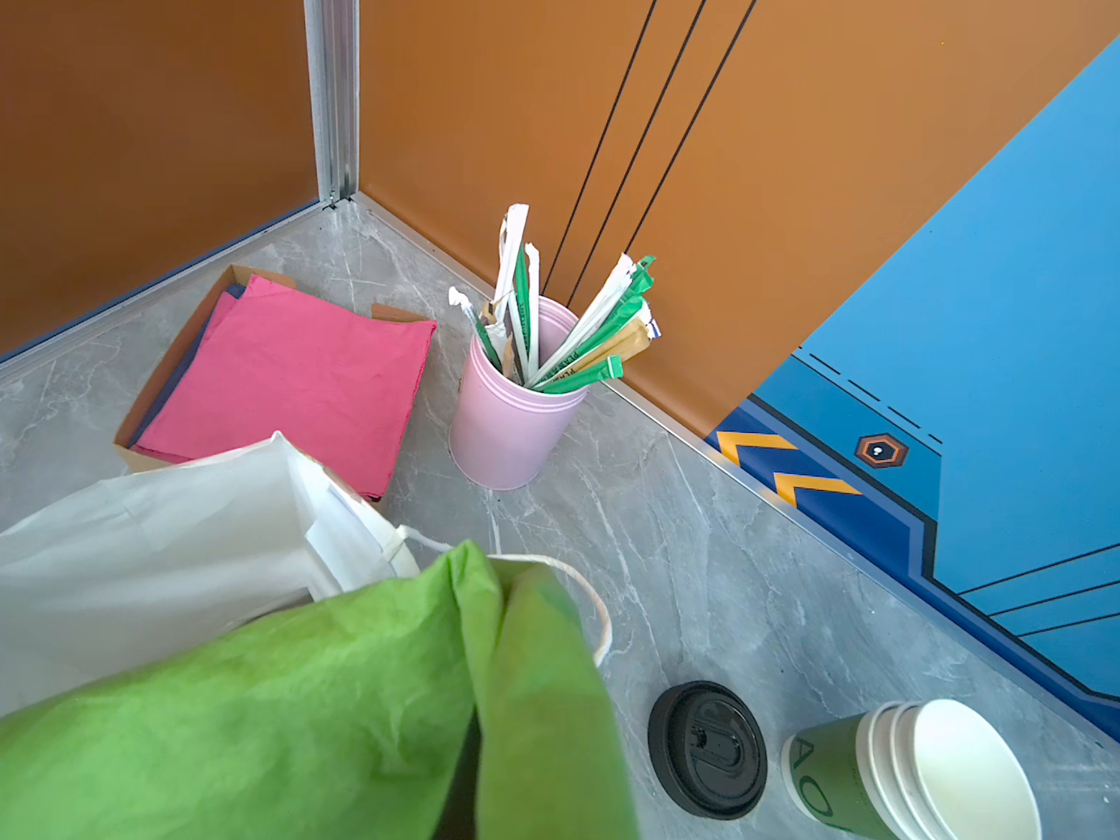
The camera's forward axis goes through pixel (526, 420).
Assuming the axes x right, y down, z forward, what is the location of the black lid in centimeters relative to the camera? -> 15.0, 24.3, 37.7
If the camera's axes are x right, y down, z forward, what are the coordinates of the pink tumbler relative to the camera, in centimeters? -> -0.4, 0.5, 40.4
